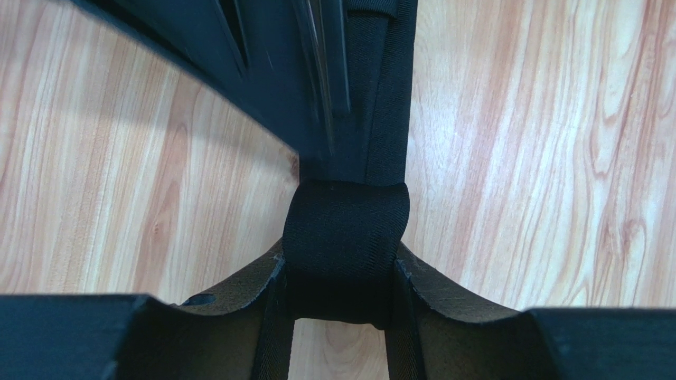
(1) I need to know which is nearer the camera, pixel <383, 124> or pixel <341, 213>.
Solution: Pixel <341, 213> is closest.
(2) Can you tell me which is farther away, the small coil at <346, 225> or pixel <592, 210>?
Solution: Pixel <592, 210> lies farther out.
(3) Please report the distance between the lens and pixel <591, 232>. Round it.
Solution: Pixel <591, 232> sits about 6 inches away.
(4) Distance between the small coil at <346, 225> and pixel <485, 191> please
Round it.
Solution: 3 inches or so.
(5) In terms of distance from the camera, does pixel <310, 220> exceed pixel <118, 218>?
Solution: No.
